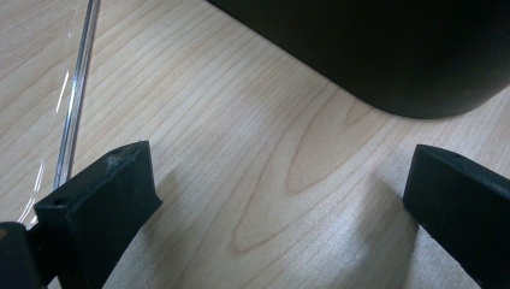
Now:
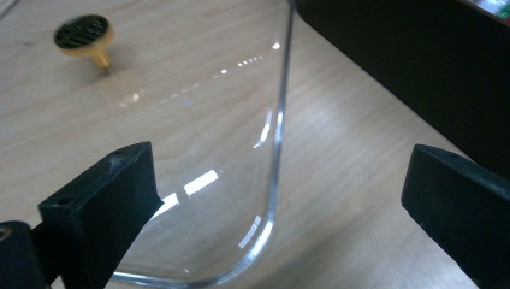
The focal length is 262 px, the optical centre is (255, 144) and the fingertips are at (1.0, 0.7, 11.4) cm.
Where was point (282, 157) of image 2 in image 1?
[82, 117]
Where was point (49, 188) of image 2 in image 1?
out of view
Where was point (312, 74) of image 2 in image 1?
[132, 7]
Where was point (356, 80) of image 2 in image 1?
[187, 5]
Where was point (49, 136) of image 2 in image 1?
out of view
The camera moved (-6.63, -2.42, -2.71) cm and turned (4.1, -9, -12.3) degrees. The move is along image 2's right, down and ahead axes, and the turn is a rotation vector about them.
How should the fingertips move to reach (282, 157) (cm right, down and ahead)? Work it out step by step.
Same point in image 1: (82, 117)
Lens distortion: small
Without the rotation = (82, 117) rotated by (-4.1, 9, 12.3) degrees = (144, 108)
Disparity in x = 144 - 282 = -138 px
Pixels from centre = 144 - 255 = -111 px
Depth = (focal length × move right - pixels from centre × move ahead) / disparity = (262 × (-6.63) - (-111) × (-2.71)) / (-138) = (-1737.06 - 300.81) / (-138) = -2037.87 / (-138) = 14.8 cm
Right of the camera = (x - centre x) × depth / focal length = (282 - 255) × 14.8 / 262 = 1.5 cm
Down from the camera = (y - centre y) × depth / focal length = (157 - 144) × 14.8 / 262 = 0.7 cm
From the fingertips = (right, down, depth) - fingertips = (1.5, 0.7, 14.8) - (1.0, 0.7, 11.4) = (0.5, 0.0, 3.4) cm
If I closed now, would that point be between the fingertips? no
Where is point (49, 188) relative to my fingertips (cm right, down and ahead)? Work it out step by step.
Same point in image 1: out of view, so can't triangulate
Estimated depth ≈ 14.3 cm
Right of the camera = (x - centre x) × depth / focal length = (49 - 255) × 14.3 / 262 = -11.2 cm
Down from the camera = (y - centre y) × depth / focal length = (188 - 144) × 14.3 / 262 = 2.4 cm
From the fingertips = (right, down, depth) - fingertips = (-11.2, 2.4, 14.3) - (1.0, 0.7, 11.4) = (-12.2, 1.7, 2.9) cm
If I closed now, would that point be between the fingertips? no
